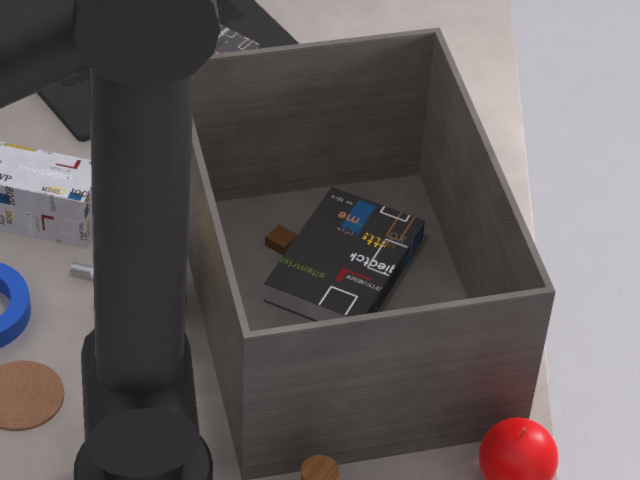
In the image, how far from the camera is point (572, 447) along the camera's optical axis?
9.002 ft

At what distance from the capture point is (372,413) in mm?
1672

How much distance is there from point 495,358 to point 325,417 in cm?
17.6

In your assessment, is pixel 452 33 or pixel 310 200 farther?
pixel 452 33

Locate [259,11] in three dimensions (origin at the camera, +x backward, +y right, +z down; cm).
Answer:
(-220.6, -7.9, -29.8)

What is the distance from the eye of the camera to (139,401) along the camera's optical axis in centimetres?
151.9

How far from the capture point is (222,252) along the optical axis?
1618mm

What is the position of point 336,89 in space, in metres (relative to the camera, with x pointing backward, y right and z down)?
(-1.889, 0.018, -0.168)

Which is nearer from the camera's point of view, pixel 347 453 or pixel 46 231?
pixel 347 453

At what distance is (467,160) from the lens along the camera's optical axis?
1807 mm

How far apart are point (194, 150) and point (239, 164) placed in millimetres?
226

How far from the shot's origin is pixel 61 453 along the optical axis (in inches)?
67.62

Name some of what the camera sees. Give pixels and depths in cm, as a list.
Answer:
- book [344, 258]: 187.7 cm

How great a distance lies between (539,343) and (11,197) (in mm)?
622

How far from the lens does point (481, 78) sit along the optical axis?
2149 millimetres

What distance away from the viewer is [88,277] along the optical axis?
1.878 meters

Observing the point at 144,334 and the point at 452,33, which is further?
the point at 452,33

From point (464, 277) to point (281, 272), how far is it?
204 millimetres
